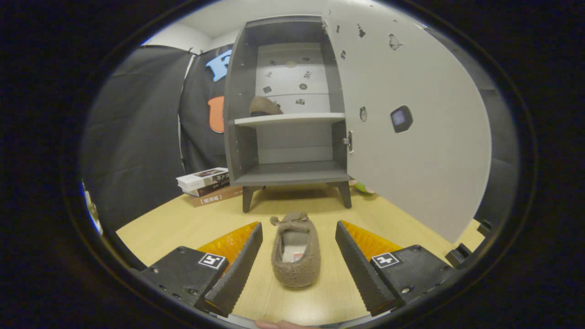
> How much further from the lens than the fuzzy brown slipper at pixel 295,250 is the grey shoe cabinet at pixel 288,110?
about 36.7 centimetres
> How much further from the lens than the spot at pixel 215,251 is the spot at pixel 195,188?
about 41.9 centimetres
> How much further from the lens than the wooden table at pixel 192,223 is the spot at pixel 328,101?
about 23.0 centimetres
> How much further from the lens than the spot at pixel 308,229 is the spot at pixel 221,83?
about 52.3 centimetres
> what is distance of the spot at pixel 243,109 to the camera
about 49.4 centimetres
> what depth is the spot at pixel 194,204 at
about 50.6 centimetres
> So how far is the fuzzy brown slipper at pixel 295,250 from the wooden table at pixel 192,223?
about 37.4 centimetres
